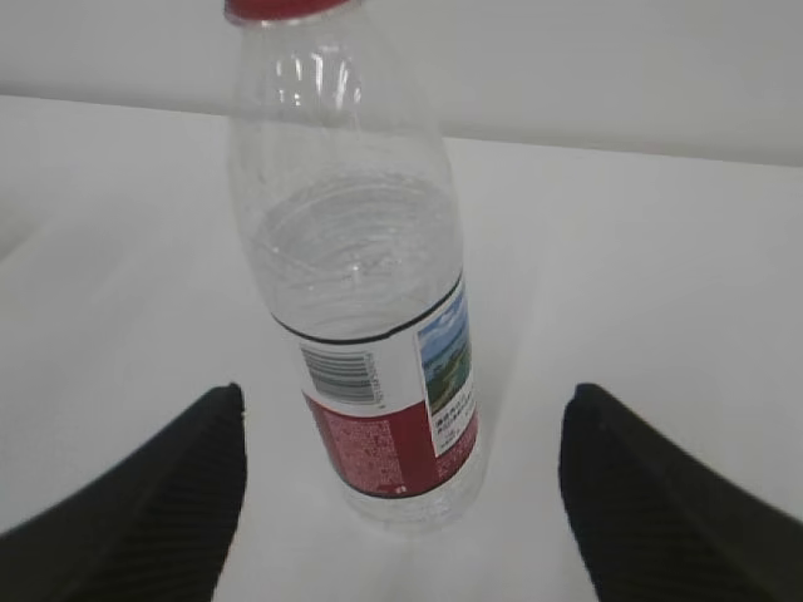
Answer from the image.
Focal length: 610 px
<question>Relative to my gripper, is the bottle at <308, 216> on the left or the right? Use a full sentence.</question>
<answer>Relative to my fingers, the bottle at <308, 216> is on my left.</answer>
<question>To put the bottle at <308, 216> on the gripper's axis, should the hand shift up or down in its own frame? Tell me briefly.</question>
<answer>Shift up.</answer>
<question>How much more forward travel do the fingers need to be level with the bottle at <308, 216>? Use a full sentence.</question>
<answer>The bottle at <308, 216> lies ahead of the gripper tips, along the gripper axis, by 5 cm.</answer>
